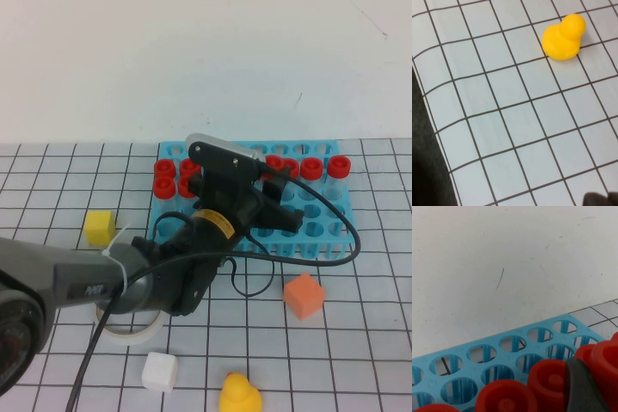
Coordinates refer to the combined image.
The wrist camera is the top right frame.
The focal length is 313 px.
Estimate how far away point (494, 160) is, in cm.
34.8
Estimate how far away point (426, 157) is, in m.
1.176
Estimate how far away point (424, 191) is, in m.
1.143
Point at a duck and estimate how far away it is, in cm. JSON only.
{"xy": [566, 37], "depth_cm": 37.5}
